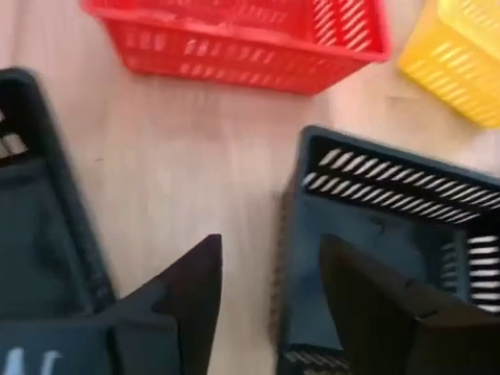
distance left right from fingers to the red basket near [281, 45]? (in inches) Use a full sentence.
To be in line with the red basket near [281, 45], the fingertips should slide 0.4 inches right.
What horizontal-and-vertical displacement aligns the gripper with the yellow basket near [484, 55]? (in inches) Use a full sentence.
You point straight at the yellow basket near [484, 55] after moving 5.3 inches right and 2.4 inches up.
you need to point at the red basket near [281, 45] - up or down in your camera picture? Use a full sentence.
In image space, the end effector points at the red basket near [281, 45] after moving up.
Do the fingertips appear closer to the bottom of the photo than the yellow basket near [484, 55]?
Yep.
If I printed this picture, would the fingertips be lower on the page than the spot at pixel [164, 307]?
Nope.
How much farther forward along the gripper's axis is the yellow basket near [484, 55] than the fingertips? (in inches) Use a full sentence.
The gripper's remaining advance to be level with the yellow basket near [484, 55] is 4.7 inches.
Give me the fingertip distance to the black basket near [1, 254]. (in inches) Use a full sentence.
Distance from the claw tips to the black basket near [1, 254] is estimated at 5.0 inches.
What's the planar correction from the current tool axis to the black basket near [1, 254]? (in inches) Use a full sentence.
The alignment correction needed for the black basket near [1, 254] in the end effector's frame is 4.6 inches left and 1.0 inches down.
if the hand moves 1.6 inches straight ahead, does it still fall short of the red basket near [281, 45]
Yep
